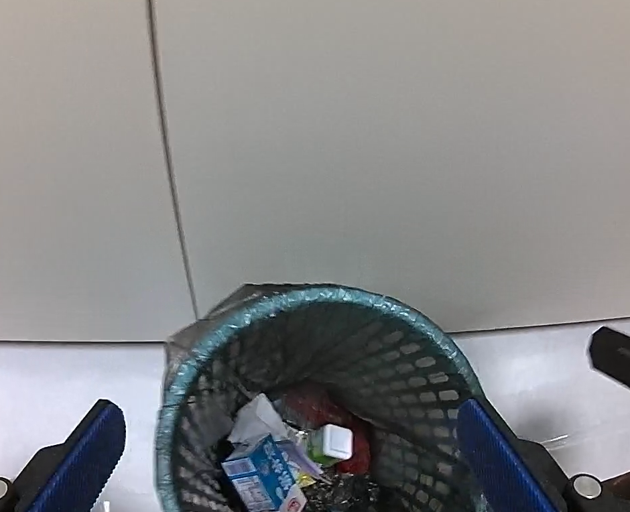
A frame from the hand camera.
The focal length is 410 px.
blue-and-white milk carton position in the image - column 267, row 482
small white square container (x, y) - column 336, row 442
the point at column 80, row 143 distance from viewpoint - 7 in
